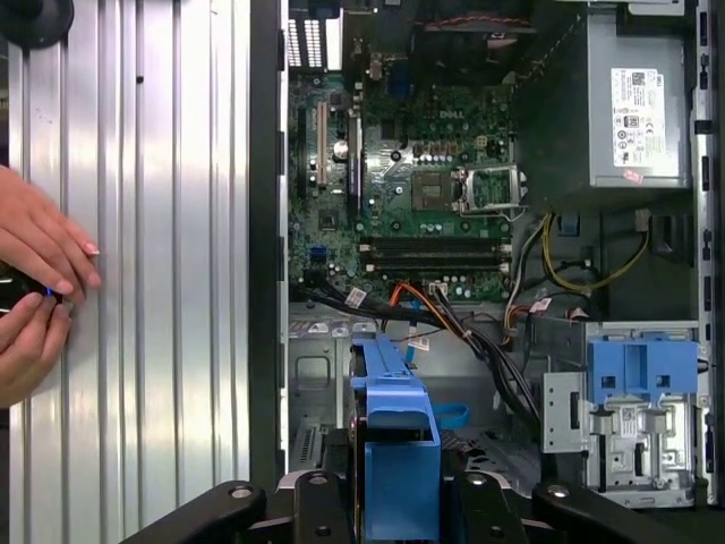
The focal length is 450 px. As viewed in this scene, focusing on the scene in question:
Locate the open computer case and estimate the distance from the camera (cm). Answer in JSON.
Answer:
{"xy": [266, 227], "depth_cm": 31.9}

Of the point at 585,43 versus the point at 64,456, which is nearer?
the point at 585,43

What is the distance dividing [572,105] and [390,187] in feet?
0.621

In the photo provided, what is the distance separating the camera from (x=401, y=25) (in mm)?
387

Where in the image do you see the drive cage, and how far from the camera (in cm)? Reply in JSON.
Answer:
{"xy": [617, 455], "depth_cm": 34.3}

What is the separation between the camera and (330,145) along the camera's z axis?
0.482 metres

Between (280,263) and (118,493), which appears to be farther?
(118,493)

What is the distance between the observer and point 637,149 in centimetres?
35.0

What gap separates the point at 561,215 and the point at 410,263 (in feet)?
0.601

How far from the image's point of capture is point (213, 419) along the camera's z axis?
484 mm

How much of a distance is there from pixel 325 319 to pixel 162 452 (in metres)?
0.230

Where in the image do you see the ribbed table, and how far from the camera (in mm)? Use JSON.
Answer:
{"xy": [160, 227], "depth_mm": 489}

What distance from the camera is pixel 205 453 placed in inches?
19.03

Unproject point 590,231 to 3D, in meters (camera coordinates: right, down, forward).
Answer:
(0.261, -0.053, 0.505)

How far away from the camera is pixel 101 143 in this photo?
0.489m

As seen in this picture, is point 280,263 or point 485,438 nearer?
point 280,263

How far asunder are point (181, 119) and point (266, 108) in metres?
0.223

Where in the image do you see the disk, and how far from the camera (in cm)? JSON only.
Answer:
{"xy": [397, 435], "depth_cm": 12.7}

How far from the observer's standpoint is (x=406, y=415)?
126 mm

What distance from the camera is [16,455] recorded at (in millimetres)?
472

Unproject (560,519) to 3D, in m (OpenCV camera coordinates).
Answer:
(0.047, 0.057, 0.104)
